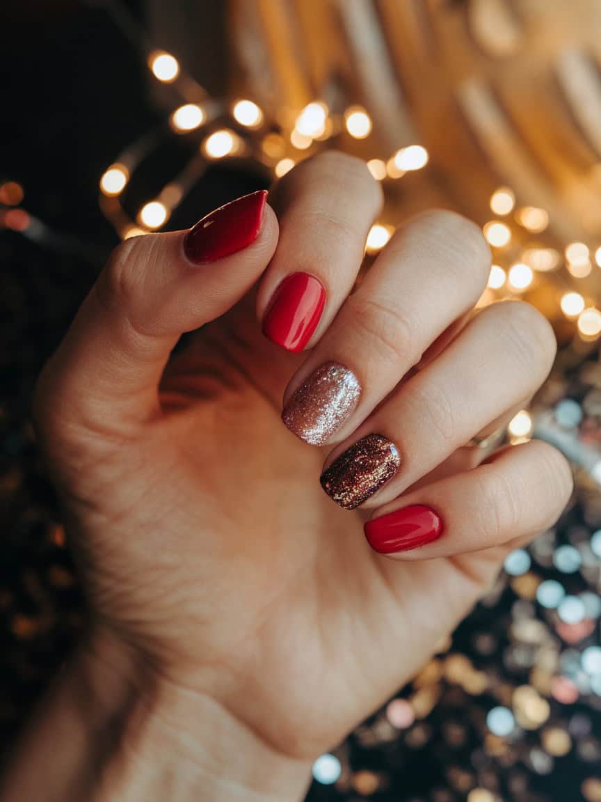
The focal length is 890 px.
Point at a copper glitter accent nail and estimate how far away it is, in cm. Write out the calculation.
Location: (322, 402)
Opposite edges: (296, 436), (348, 370)
Size in the image = √((348 − 296)² + (436 − 370)²) = 84 px
Physical size ≈ 1.4 cm
Depth = focal length × physical size ÷ size in the image = 890 × 1.4 ÷ 84 = 14.8 cm
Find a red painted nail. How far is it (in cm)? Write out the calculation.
Location: (226, 228)
Opposite edges: (188, 257), (266, 197)
Size in the image = √((266 − 188)² + (257 − 197)²) = 98 px
Physical size ≈ 1.5 cm
Depth = focal length × physical size ÷ size in the image = 890 × 1.5 ÷ 98 = 13.6 cm
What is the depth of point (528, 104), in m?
0.199
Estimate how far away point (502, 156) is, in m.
0.210
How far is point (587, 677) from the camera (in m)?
0.214
